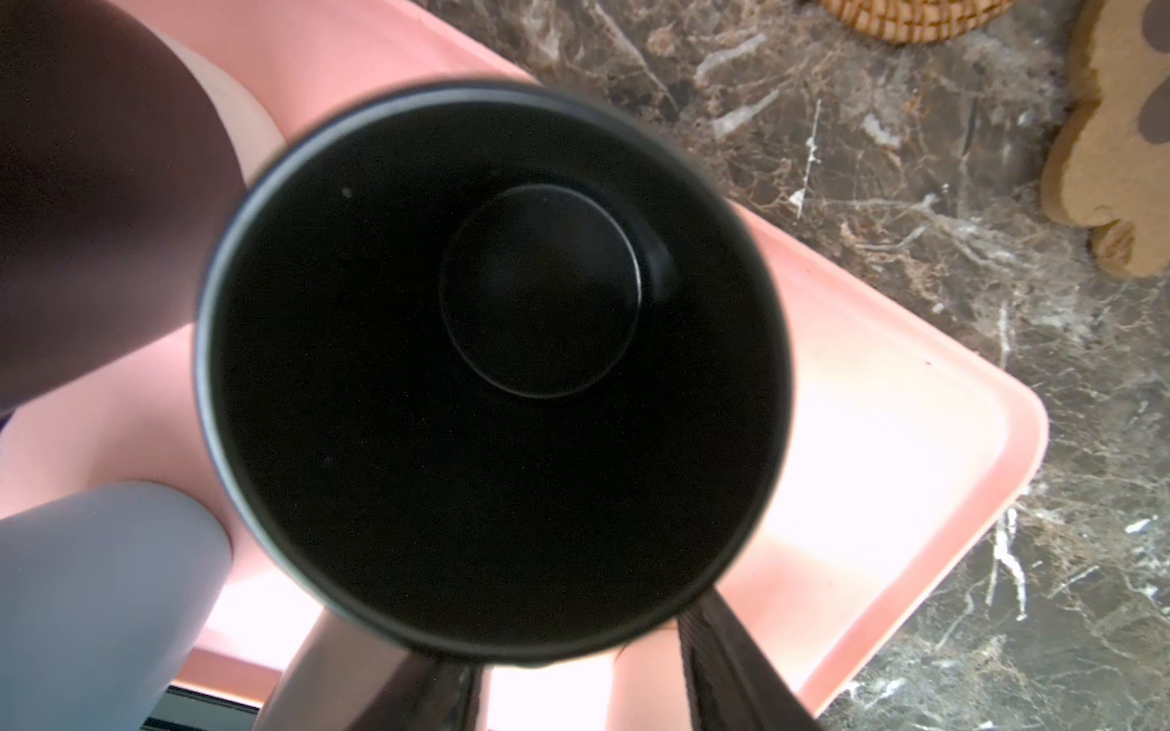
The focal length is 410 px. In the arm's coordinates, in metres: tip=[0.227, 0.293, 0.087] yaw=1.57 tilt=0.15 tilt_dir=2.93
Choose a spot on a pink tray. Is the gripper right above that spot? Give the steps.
Pink tray: pixel (888, 412)
Where the gripper would land: (574, 433)
Offset right in the image ≈ 0.130 m
Offset up in the image ≈ 0.007 m
Image right, in the arm's axes = (cos(yaw), sin(yaw)) = (cos(1.57), sin(1.57)) = (0.001, 1.000)
Image up, in the arm's axes = (-sin(yaw), cos(yaw)) = (-1.000, 0.001)
Move = offset right × image right + offset up × image up = 0.130 × (0.001, 1.000) + 0.007 × (-1.000, 0.001) = (-0.007, 0.130) m
Target = tip + move = (0.227, 0.293) + (-0.007, 0.130) = (0.220, 0.423) m
Distance to move = √((-0.007)² + 0.130²) = 0.130 m
Lined up (within 0.02 m)? 0.130 ≥ 0.02, so no
